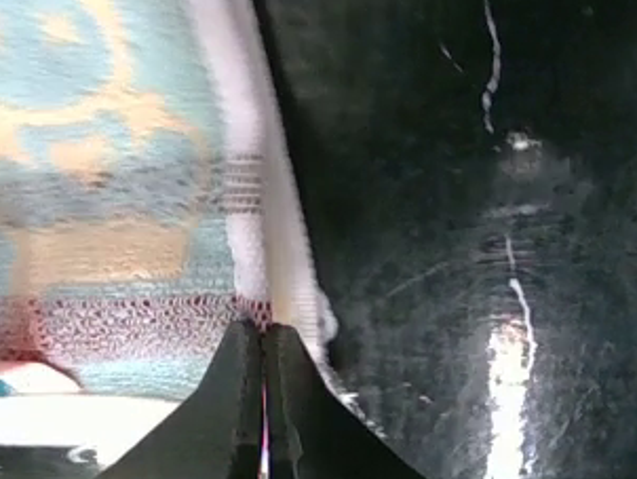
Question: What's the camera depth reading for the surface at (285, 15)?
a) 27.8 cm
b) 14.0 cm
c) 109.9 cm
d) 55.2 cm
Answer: b)

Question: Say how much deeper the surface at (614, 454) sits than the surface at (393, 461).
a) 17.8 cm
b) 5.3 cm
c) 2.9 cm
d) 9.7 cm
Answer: d)

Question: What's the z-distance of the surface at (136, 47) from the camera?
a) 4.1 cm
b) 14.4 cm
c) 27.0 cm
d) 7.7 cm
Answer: b)

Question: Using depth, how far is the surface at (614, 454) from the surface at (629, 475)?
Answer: 0.8 cm

